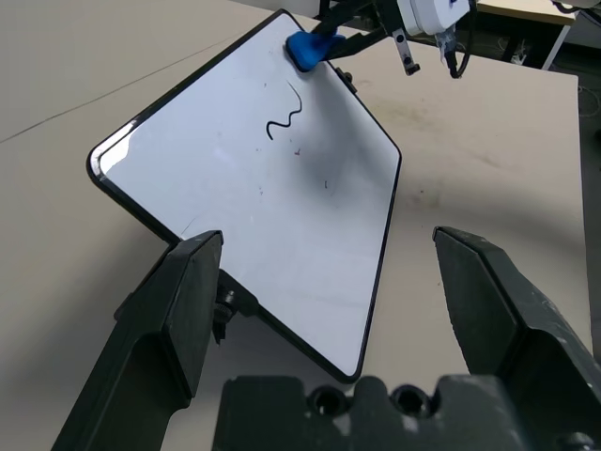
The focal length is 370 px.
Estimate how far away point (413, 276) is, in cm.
13.2
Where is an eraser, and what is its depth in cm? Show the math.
Pixel: (306, 46)
Endpoints: (302, 31), (325, 58)
Size in pixels = √((325 - 302)² + (58 - 31)²) = 35 px
Physical size ≈ 1.3 cm
Depth = focal length × physical size / size in pixels = 370 × 1.3 / 35 = 13.7 cm
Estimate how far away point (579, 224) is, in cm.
15.8
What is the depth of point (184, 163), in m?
0.08
